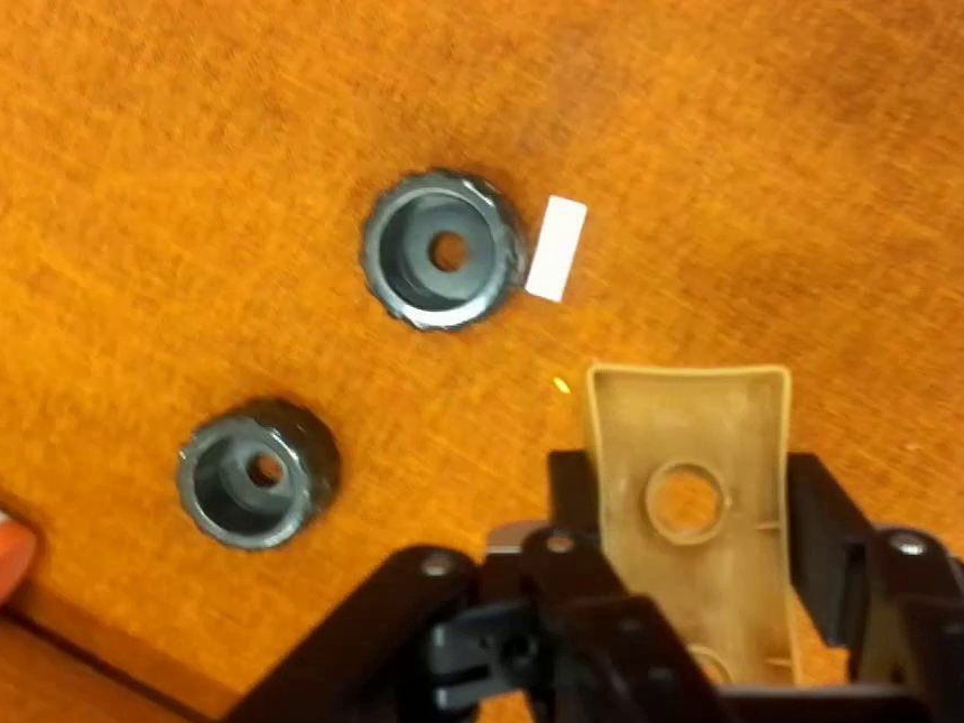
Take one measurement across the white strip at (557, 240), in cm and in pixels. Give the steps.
Actual span ≈ 4.0 cm
Endpoints: (542, 299), (569, 199)
Apparent span = √((569 - 542)² + (299 - 199)²) = 104 px
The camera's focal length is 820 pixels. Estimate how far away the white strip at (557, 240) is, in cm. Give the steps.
Distance = focal length · actual span / apparent span = 820 · 4.0 / 104 = 31.5 cm
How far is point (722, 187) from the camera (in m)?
0.313
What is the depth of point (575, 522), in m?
0.135
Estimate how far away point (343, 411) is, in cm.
35.6
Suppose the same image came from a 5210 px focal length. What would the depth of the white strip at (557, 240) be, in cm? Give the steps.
Distance = focal length · actual span / apparent span = 5210 · 4.0 / 104 = 200.4 cm
